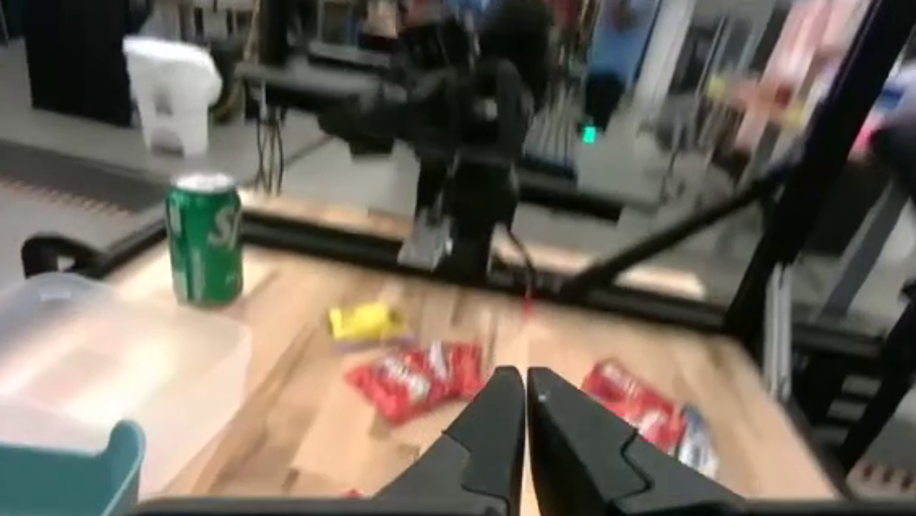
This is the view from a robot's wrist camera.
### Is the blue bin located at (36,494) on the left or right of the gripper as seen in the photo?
left

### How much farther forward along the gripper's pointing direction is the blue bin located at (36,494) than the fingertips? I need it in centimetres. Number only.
14.4

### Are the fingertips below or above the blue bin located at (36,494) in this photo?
above

